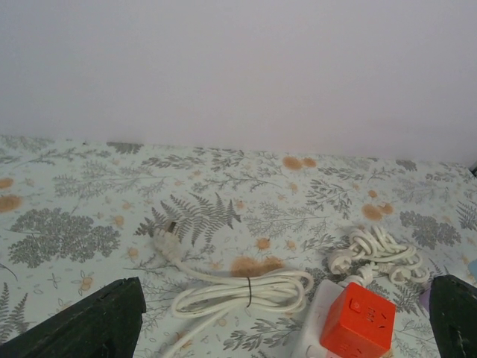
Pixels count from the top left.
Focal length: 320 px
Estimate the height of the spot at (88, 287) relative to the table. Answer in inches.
It's 0 inches up.
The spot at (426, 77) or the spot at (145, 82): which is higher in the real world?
It's the spot at (426, 77).
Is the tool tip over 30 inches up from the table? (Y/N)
N.
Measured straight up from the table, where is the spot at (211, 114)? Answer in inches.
Its height is 3 inches.
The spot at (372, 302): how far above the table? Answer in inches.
Its height is 4 inches.
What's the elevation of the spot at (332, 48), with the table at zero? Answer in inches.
Its height is 9 inches.
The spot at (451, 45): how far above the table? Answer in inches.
It's 11 inches up.
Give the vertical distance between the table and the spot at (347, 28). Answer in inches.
Its height is 10 inches.
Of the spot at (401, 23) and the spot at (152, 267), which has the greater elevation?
The spot at (401, 23) is higher.
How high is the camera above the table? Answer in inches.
The camera is at 16 inches.
